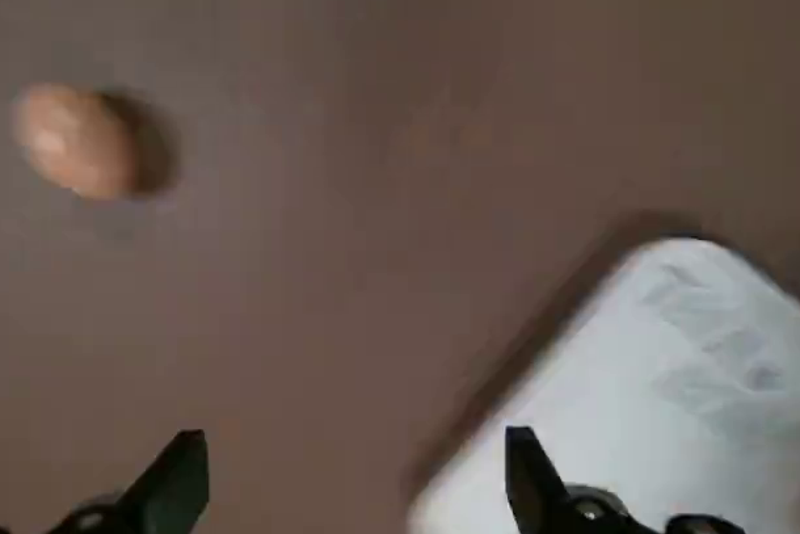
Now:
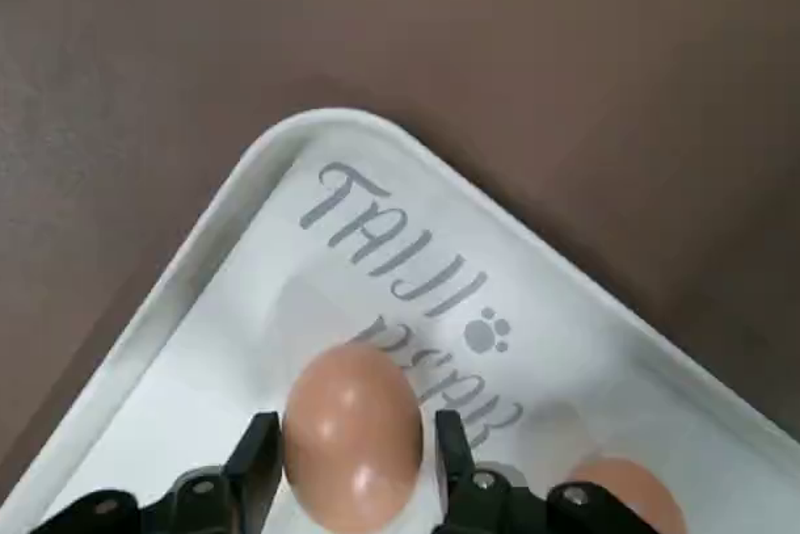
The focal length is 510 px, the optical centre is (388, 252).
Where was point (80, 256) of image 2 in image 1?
[507, 325]
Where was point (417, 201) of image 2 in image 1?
[736, 294]
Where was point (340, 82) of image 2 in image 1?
[686, 219]
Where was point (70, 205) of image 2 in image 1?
[505, 294]
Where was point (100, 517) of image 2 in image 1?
on the gripper
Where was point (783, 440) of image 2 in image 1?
out of view
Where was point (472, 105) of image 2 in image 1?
[773, 233]
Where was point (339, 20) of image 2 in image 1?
[688, 182]
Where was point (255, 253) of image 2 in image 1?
[625, 326]
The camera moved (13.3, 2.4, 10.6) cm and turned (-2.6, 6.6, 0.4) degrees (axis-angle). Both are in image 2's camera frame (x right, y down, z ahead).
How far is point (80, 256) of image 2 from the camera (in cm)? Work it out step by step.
In image 1: (507, 325)
Lens distortion: small
Without the rotation = (507, 325) rotated by (2.6, -6.6, -0.4) degrees = (446, 300)
Shift in x = 446 - 80 = 366 px
Pixels from centre = 446 - 388 = 58 px
Depth = (focal length · move right - pixels from centre · move ahead) / shift = (510 · 13.3 - 58 · 10.6) / 366 = (6783 - 614.8) / 366 = 6168.2 / 366 = 16.9 cm
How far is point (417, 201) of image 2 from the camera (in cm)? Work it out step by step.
In image 1: (736, 294)
Lens distortion: small
Without the rotation = (736, 294) rotated by (2.6, -6.6, -0.4) degrees = (655, 267)
Shift in x = 655 - 417 = 238 px
Pixels from centre = 655 - 388 = 267 px
Depth = (focal length · move right - pixels from centre · move ahead) / shift = (510 · 13.3 - 267 · 10.6) / 238 = (6783 - 2830.2) / 238 = 3952.8 / 238 = 16.6 cm
